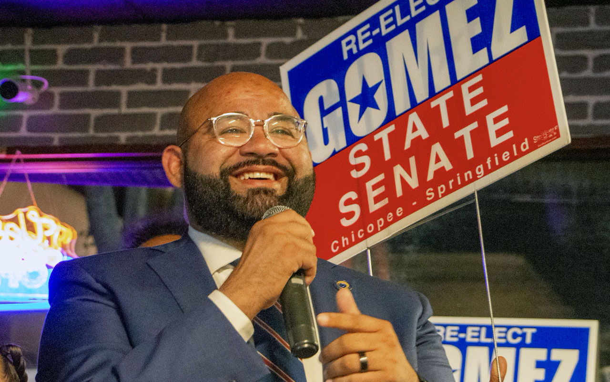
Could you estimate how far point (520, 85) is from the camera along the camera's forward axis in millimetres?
1927

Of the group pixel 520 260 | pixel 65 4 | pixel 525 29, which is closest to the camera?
pixel 525 29

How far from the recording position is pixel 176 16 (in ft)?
9.68

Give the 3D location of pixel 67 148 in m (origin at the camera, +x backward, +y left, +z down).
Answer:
(-2.84, 1.13, -0.20)

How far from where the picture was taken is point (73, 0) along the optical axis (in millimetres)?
2838

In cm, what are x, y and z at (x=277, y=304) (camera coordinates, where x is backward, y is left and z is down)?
(-124, 6, 24)

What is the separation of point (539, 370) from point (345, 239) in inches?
33.7

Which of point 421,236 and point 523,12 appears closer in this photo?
point 523,12

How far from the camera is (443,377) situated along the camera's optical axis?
4.51 feet

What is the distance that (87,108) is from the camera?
296 cm

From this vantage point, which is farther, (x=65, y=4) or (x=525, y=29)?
(x=65, y=4)

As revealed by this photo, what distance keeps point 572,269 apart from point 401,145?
0.95 metres

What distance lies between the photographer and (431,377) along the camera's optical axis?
4.49 ft

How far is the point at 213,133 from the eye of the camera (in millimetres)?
1489

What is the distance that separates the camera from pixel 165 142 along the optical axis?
2.79 metres

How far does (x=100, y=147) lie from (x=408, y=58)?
1.56m

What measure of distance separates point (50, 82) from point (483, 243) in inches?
87.7

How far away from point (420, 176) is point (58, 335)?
4.02 feet

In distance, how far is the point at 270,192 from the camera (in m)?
1.36

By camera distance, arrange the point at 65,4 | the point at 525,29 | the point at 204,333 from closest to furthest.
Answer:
the point at 204,333 < the point at 525,29 < the point at 65,4

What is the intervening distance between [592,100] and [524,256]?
801 millimetres

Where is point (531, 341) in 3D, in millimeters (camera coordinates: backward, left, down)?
(-2225, -845, 560)
